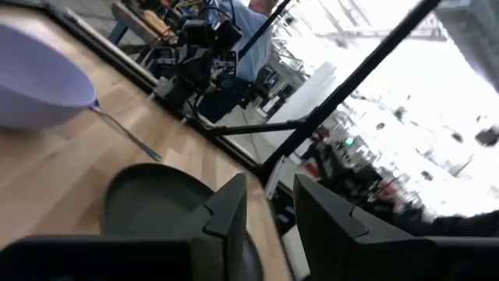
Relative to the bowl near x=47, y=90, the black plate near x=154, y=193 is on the right in the image.
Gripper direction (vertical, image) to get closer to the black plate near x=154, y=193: down.
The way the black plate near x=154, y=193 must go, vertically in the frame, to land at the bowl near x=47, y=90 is up.
